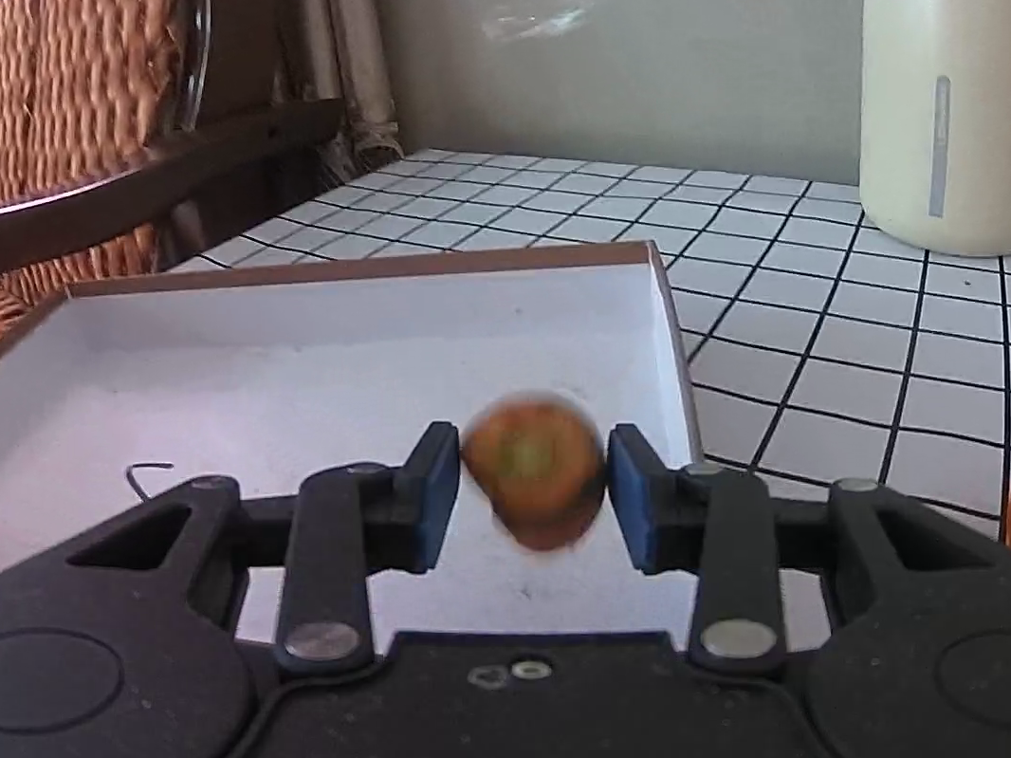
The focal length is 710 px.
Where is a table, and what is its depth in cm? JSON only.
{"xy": [930, 347], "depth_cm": 28.5}
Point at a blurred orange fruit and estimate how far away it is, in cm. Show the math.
Pixel: (537, 482)
Edges: (489, 500), (598, 434)
Size in the image = sqrt((598 - 489)**2 + (500 - 434)**2) = 127 px
Actual size ~ 2.4 cm
Distance = focal length * actual size / size in the image = 710 * 2.4 / 127 = 13.4 cm
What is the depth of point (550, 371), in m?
0.302
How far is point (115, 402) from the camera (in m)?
0.310
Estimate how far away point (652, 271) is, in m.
0.297
